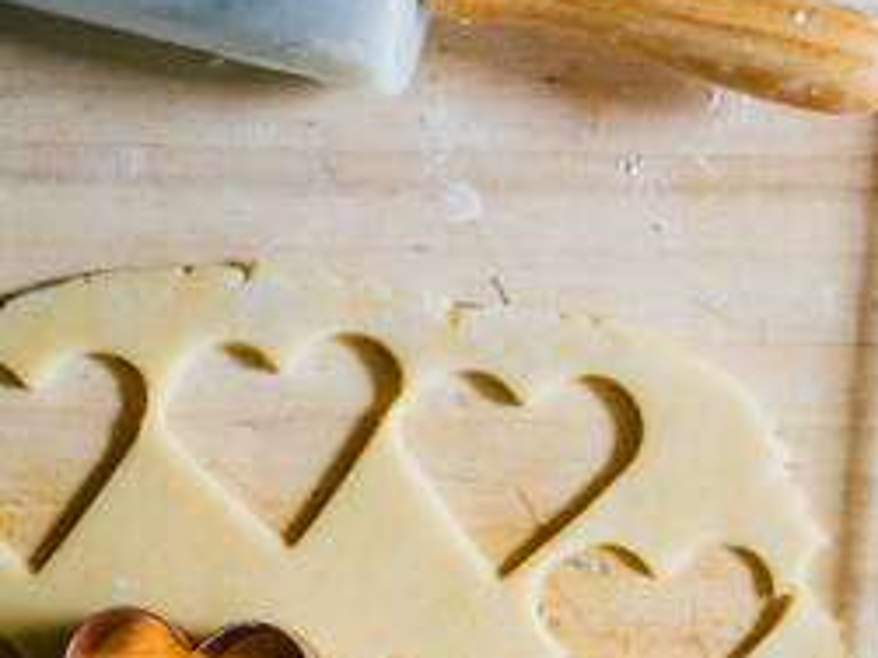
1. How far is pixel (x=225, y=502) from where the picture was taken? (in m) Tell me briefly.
Pixel (x=225, y=502) sits about 0.650 metres away.
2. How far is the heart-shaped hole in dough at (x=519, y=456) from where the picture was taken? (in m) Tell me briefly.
The heart-shaped hole in dough at (x=519, y=456) sits about 0.657 metres away.
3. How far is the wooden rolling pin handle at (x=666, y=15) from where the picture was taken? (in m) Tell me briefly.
The wooden rolling pin handle at (x=666, y=15) sits about 0.619 metres away.
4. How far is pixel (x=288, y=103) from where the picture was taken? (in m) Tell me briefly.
Pixel (x=288, y=103) sits about 0.654 metres away.
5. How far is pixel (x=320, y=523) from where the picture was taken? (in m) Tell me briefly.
Pixel (x=320, y=523) sits about 0.650 metres away.
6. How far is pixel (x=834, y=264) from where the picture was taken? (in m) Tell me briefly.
Pixel (x=834, y=264) sits about 0.659 metres away.
